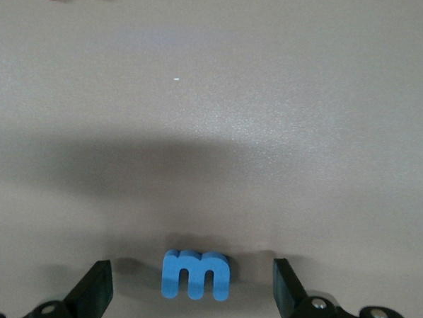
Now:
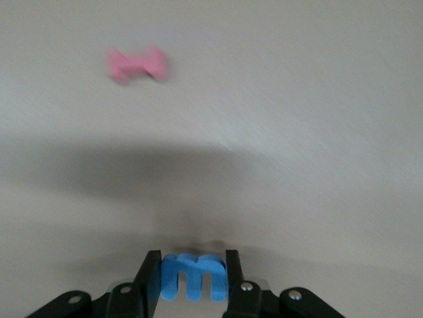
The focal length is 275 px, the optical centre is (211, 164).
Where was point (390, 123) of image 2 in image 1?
[376, 71]
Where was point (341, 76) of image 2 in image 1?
[322, 16]
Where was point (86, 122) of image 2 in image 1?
[33, 62]
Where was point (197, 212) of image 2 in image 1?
[158, 166]
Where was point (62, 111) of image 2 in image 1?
[5, 48]
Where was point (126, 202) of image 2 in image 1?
[79, 154]
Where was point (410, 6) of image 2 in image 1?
out of view
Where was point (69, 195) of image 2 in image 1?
[14, 145]
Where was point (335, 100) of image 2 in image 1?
[315, 43]
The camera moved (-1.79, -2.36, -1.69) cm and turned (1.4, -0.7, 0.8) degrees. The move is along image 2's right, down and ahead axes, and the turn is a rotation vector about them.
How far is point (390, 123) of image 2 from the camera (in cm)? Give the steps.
Same point in image 1: (376, 71)
Lens distortion: small
Without the rotation = (376, 71) rotated by (-1.4, 0.7, -0.8) degrees = (378, 75)
Disparity in y = 75 - 123 = -48 px
Pixels from centre = 75 - 164 = -89 px
Depth = (focal length * move down - pixels from centre * move ahead) / disparity = (275 * (-2.36) - (-89) * (-1.69)) / (-48) = (-649 - 150.41) / (-48) = -799.41 / (-48) = 16.7 cm
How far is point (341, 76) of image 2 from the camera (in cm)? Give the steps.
Same point in image 1: (322, 16)
Lens distortion: small
Without the rotation = (322, 16) rotated by (-1.4, 0.7, -0.8) degrees = (322, 22)
Disparity in y = 22 - 76 = -54 px
Pixels from centre = 22 - 164 = -142 px
Depth = (focal length * move down - pixels from centre * move ahead) / disparity = (275 * (-2.36) - (-142) * (-1.69)) / (-54) = (-649 - 239.98) / (-54) = -888.98 / (-54) = 16.5 cm
